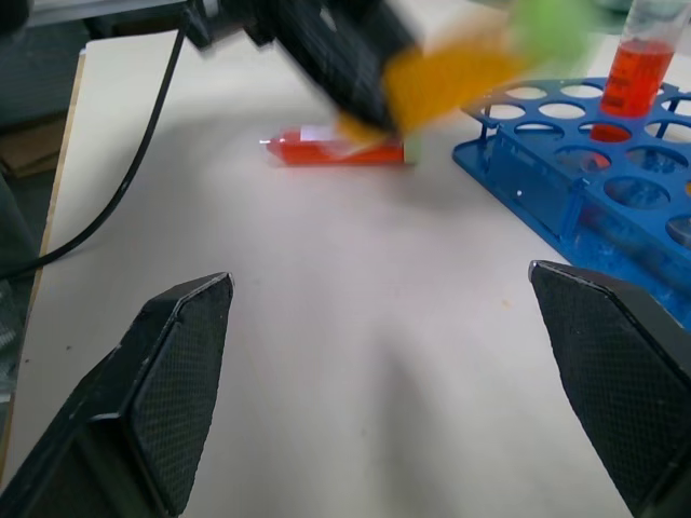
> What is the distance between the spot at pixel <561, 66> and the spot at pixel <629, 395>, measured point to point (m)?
roughly 0.112 m
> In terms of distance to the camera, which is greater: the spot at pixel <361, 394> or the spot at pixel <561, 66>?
the spot at pixel <361, 394>
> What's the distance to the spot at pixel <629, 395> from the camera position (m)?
roughly 0.067 m
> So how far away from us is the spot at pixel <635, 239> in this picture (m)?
roughly 0.188 m
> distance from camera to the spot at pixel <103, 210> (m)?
roughly 0.274 m
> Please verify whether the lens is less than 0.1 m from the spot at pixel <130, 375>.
yes
